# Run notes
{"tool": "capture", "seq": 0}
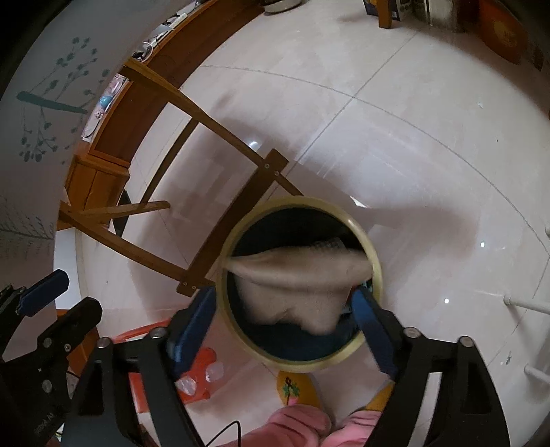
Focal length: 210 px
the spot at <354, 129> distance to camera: 0.452 metres.
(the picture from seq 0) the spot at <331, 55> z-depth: 0.535 metres.
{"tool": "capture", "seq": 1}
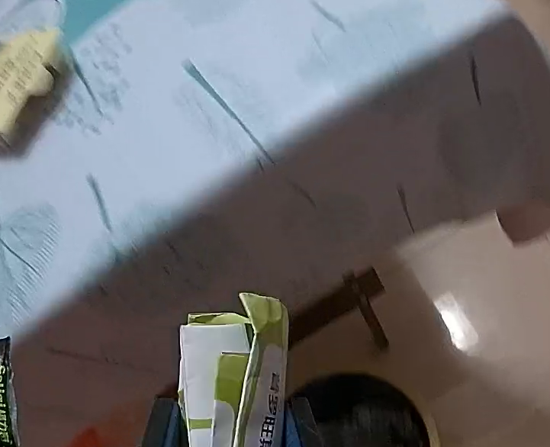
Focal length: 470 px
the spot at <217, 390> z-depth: 0.102 metres.
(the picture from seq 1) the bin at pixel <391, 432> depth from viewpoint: 0.657 metres.
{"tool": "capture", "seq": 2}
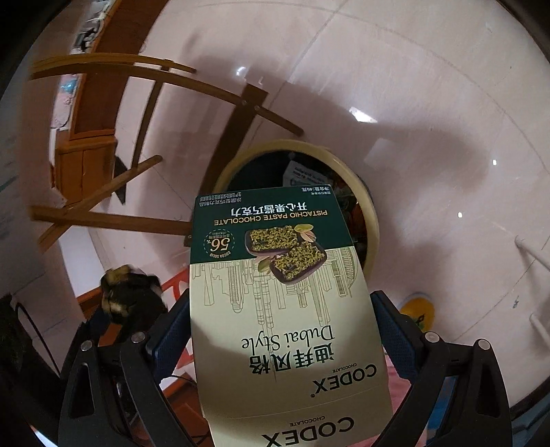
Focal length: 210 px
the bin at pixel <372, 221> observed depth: 0.237 metres.
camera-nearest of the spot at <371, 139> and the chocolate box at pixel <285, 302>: The chocolate box at pixel <285, 302>.
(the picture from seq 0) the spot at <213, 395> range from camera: 0.492 metres.
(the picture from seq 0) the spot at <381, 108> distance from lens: 0.429 metres.
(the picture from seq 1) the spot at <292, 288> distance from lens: 0.276 metres.
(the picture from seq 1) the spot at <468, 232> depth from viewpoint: 0.922 metres.
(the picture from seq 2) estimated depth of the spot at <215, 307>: 0.099 metres.
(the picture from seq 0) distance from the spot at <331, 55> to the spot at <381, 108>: 0.337 metres.
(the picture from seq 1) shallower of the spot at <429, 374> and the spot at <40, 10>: The spot at <40, 10>.
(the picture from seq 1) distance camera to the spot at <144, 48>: 0.316 metres.
